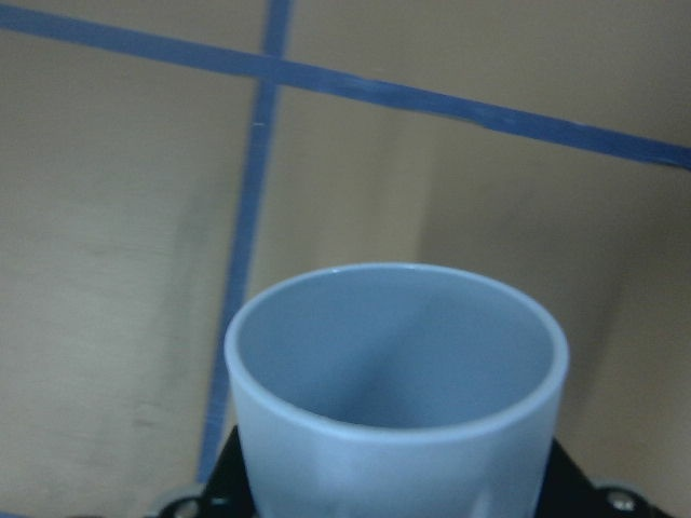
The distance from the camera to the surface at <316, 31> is 0.212 m.
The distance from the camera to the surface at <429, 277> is 0.173 m.
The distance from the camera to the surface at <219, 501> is 0.111 m.
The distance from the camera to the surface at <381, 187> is 0.222 m.
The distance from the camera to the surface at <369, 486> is 0.109 m.
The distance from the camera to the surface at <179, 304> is 0.233 m.
